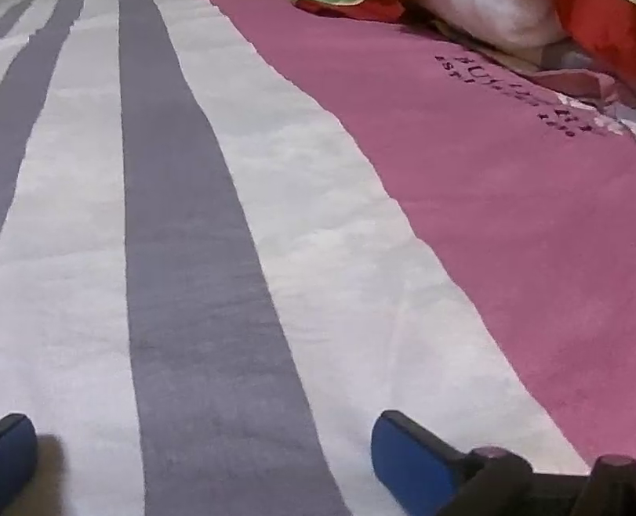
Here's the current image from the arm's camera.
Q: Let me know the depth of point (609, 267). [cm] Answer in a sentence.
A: The depth is 20.5 cm.
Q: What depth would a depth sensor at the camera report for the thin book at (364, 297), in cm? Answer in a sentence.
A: This image doesn't seem to have a thin book in it.
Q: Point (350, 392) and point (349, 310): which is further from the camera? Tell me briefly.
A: point (349, 310)
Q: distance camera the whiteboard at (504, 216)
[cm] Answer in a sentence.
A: I don't see a whiteboard.
